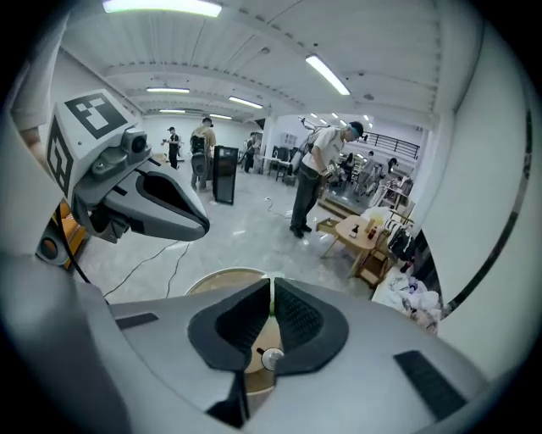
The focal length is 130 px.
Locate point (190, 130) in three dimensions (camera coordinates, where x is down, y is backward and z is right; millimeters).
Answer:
(-3980, -4682, -3792)

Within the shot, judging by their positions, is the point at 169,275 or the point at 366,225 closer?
the point at 169,275

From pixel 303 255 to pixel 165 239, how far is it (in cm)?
178.4

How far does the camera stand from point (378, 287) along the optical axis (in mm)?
1035

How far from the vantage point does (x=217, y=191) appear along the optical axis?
7.707ft

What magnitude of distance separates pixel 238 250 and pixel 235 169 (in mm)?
1474

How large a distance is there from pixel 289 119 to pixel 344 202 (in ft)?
14.760

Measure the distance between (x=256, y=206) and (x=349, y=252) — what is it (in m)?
1.900

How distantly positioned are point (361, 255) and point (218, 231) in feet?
5.946

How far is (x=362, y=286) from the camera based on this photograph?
1.231 metres

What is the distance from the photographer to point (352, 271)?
1311 mm

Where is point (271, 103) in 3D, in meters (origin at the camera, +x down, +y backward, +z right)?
(-3.860, -3.580, -0.049)

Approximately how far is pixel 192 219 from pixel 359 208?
3773 millimetres

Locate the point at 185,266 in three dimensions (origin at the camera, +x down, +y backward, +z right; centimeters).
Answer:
(51.7, -110.9, -89.6)

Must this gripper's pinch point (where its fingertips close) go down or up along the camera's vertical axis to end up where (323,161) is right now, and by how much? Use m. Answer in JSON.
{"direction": "up", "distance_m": 0.703}

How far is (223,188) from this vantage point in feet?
7.669

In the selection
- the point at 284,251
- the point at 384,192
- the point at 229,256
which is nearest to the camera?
the point at 229,256

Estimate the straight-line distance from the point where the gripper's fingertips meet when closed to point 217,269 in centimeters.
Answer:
131.6

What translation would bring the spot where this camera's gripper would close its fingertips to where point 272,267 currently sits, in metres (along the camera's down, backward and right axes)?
(0.514, -1.247, 0.001)

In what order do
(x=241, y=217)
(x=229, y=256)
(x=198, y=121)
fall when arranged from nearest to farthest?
(x=229, y=256)
(x=241, y=217)
(x=198, y=121)

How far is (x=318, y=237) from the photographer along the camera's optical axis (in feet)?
6.631

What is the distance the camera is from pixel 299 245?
176.9 centimetres

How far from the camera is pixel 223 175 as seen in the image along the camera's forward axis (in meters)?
2.219

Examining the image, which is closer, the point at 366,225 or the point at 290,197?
the point at 366,225

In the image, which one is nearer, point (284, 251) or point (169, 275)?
point (169, 275)

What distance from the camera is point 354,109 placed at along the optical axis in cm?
237.7

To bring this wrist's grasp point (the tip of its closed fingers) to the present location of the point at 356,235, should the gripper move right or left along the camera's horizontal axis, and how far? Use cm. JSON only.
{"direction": "right", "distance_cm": 100.0}
